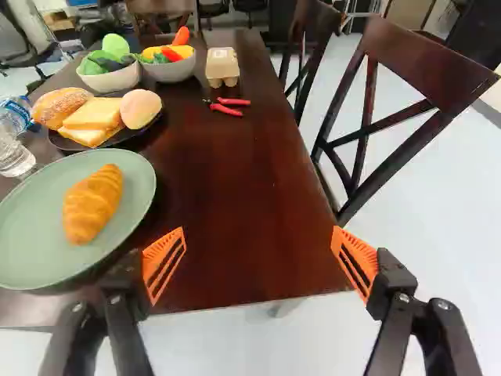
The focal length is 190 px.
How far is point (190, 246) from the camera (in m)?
0.258
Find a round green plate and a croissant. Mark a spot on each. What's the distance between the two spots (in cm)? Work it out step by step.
Round green plate: pixel (131, 228), depth ≈ 25.5 cm
Croissant: pixel (92, 206), depth ≈ 25.6 cm
Gap across the image ≈ 6.4 cm
Depth gap = 25.6 - 25.5 = 0.1 cm
Straight-line distance = sqrt(gap across the image^2 + depth gap^2) = sqrt(6.4^2 + 0.1^2) = 6.4 cm
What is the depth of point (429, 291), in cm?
85.8
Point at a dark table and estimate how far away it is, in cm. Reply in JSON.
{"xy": [234, 189], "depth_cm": 31.8}
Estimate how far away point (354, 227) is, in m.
1.048
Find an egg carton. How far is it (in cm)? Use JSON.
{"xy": [221, 66], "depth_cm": 49.2}
